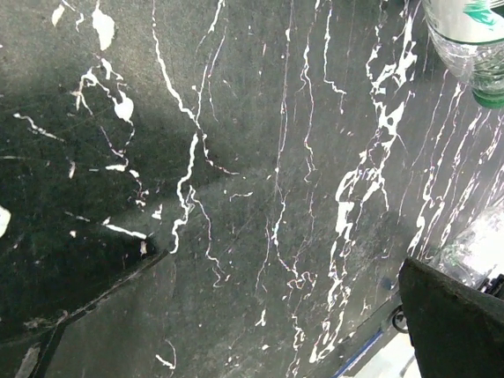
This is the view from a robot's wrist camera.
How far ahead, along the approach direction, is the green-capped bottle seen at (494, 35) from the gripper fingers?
About 0.09 metres.
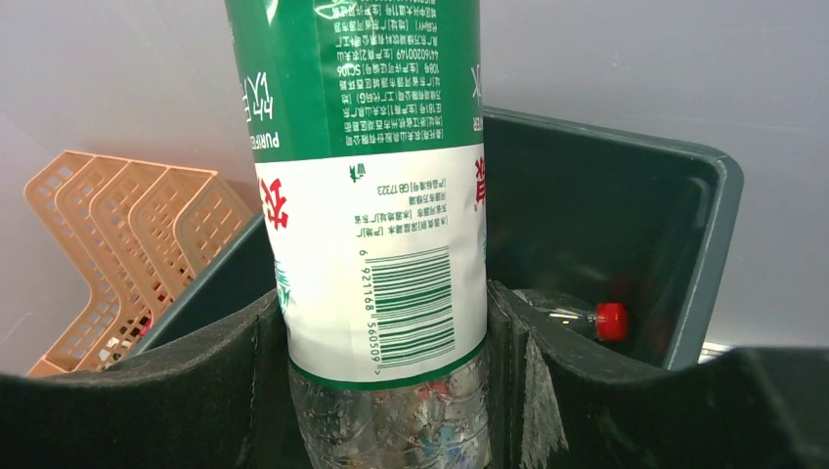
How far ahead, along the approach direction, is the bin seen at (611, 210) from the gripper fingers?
About 0.13 metres.
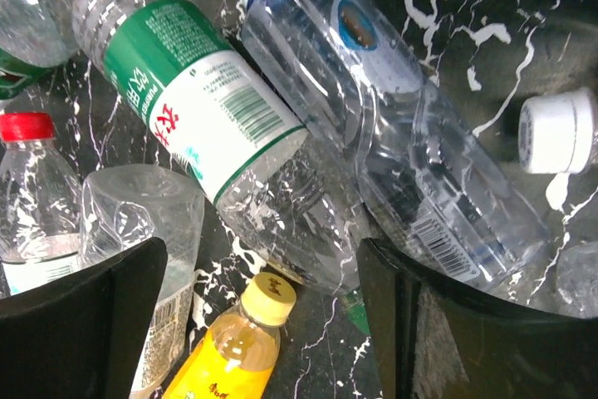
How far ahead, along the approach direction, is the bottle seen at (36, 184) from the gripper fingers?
About 0.09 metres.
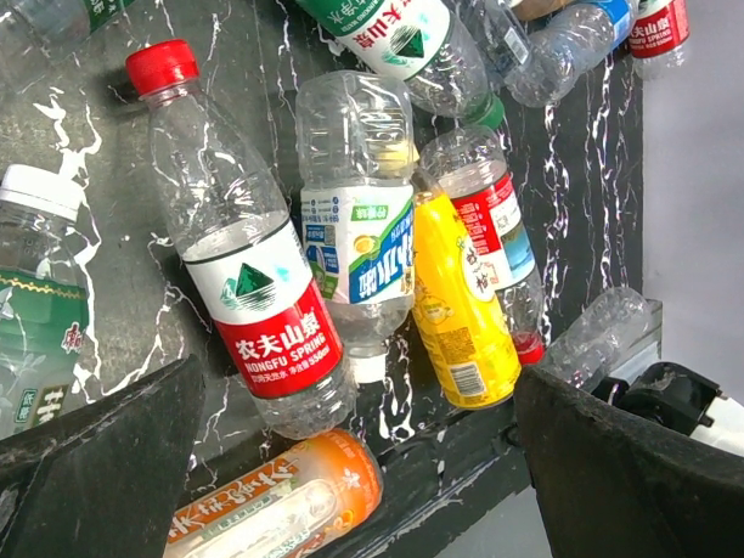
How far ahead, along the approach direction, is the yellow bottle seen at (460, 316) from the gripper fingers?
About 0.16 metres.
